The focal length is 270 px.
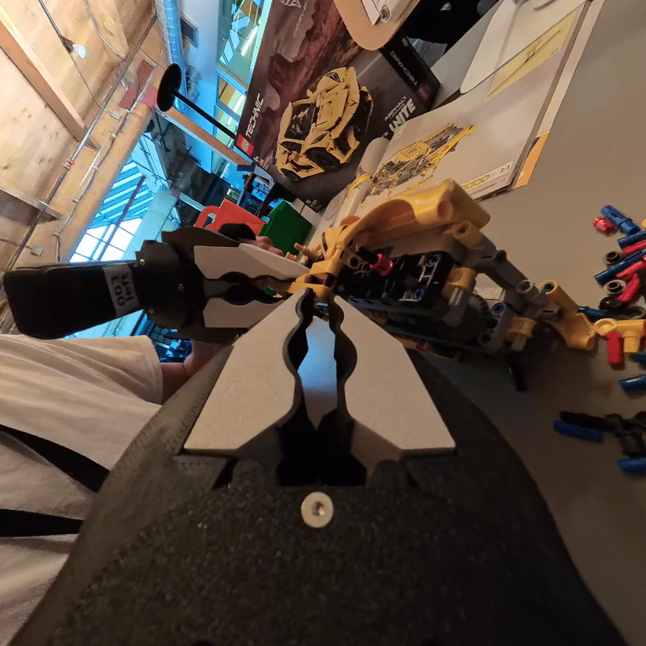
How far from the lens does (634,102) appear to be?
6.62 inches

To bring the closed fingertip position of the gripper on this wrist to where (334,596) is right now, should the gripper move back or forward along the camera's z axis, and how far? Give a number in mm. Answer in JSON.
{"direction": "back", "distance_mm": 112}

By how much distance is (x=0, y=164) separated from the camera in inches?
127.04

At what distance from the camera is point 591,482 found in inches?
4.49

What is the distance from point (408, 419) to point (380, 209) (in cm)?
8.8

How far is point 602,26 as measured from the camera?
0.707 ft

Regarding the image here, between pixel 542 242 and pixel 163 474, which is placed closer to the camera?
pixel 163 474

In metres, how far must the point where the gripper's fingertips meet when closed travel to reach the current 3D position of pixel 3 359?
0.35

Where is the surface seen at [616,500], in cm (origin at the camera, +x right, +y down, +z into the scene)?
(11.6, 7.0, 10.7)

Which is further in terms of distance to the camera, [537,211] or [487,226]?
[487,226]

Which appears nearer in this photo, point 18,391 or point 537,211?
point 537,211

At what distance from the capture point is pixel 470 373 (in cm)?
18.1

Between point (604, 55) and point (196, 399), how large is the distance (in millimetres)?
352

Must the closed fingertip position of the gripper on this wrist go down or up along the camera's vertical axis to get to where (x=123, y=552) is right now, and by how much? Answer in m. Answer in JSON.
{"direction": "down", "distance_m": 0.053}

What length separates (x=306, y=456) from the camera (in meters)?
0.27

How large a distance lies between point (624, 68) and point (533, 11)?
0.21m

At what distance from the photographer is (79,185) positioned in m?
4.28

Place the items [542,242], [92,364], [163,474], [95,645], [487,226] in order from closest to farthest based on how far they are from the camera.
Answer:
[95,645], [163,474], [542,242], [487,226], [92,364]

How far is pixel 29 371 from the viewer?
0.29m

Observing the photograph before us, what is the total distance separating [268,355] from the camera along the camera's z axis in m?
0.09

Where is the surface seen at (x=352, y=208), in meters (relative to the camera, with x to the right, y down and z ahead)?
(0.049, -0.190, 0.448)

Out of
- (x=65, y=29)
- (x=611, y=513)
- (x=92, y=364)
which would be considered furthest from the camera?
(x=65, y=29)

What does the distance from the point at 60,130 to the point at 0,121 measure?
0.97 meters

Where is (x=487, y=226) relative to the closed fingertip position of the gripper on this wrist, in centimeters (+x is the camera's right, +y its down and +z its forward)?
(13.7, -6.5, 7.2)

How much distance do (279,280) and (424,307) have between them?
113 millimetres

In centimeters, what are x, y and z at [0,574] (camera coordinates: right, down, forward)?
(-18.5, 14.4, 15.6)

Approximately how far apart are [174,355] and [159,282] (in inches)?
186.71
